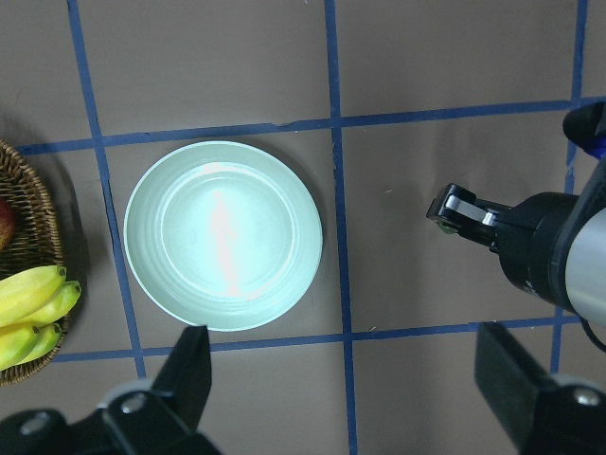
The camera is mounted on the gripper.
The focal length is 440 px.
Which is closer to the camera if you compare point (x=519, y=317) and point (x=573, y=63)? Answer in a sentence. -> The closer one is point (x=573, y=63).
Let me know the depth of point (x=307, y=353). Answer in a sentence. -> The camera is 50.6 centimeters from point (x=307, y=353).
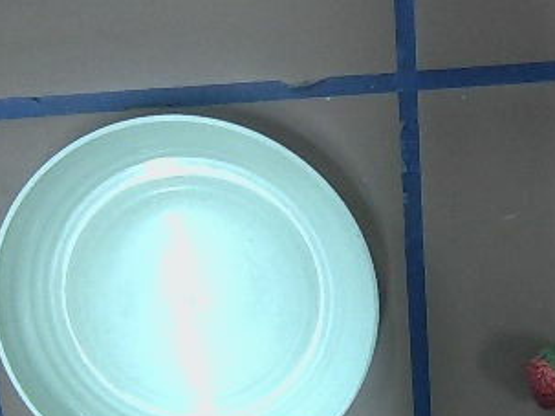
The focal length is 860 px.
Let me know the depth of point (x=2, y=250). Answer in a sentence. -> The camera is 44.3 centimeters from point (x=2, y=250).
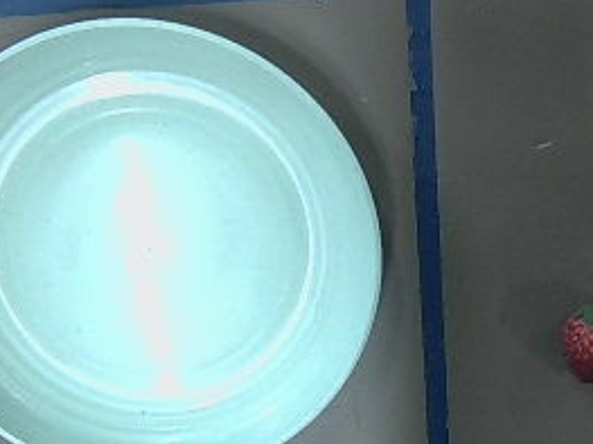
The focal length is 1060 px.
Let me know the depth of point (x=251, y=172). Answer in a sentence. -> The camera is 44.5 centimeters from point (x=251, y=172).
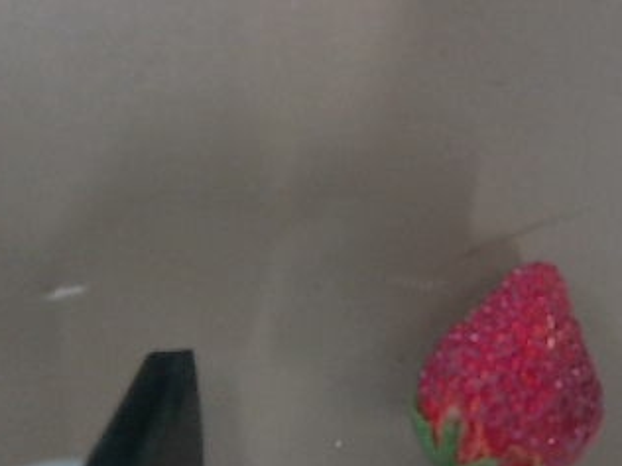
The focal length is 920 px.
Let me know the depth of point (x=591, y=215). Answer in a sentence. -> The camera is 16.2 centimeters from point (x=591, y=215).
